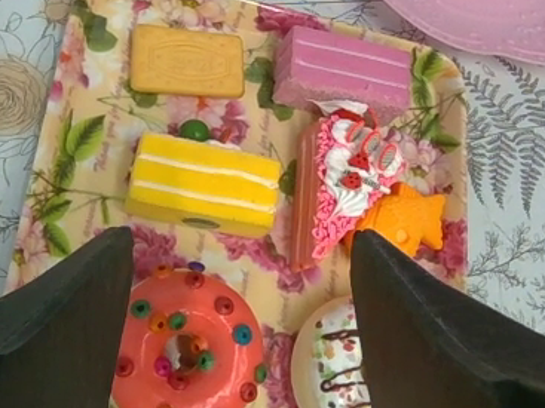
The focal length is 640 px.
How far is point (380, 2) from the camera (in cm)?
37.4
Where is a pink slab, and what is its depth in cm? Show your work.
Position in the image: (345, 68)
Opposite edges: (274, 61), (410, 87)
Apparent size = sqrt((410 - 274)**2 + (87 - 61)**2) = 138 px
True size ~ 7.0 cm
Depth = focal length * true size / apparent size = 640 * 7.0 / 138 = 32.5 cm
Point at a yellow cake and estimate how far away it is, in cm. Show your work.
Position in the image: (204, 184)
Opposite edges: (130, 172), (279, 198)
Apparent size = sqrt((279 - 130)**2 + (198 - 172)**2) = 151 px
True size ~ 6.6 cm
Depth = focal length * true size / apparent size = 640 * 6.6 / 151 = 28.0 cm
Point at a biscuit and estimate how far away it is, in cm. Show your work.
Position in the image: (186, 60)
Opposite edges: (130, 58), (244, 64)
Apparent size = sqrt((244 - 130)**2 + (64 - 58)**2) = 114 px
True size ~ 5.6 cm
Depth = focal length * true size / apparent size = 640 * 5.6 / 114 = 31.4 cm
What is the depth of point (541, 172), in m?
0.372
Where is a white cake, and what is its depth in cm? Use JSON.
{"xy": [336, 356], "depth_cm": 26.6}
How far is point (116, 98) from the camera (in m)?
0.308
